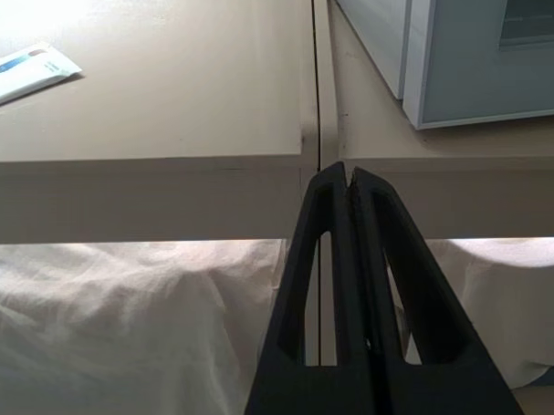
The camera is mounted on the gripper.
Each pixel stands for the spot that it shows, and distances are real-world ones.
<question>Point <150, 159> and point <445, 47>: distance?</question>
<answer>25.6 cm</answer>
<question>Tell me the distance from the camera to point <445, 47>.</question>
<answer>46.1 cm</answer>
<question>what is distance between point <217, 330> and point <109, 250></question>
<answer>20.1 cm</answer>
